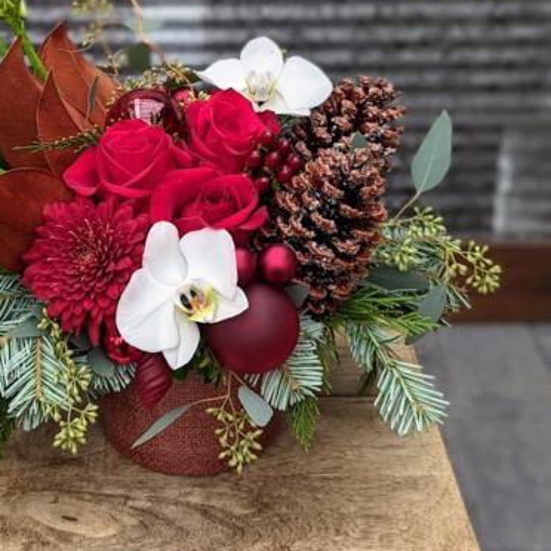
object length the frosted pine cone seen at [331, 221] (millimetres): 103
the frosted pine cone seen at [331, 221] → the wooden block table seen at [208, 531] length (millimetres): 223
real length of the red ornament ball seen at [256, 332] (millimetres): 56
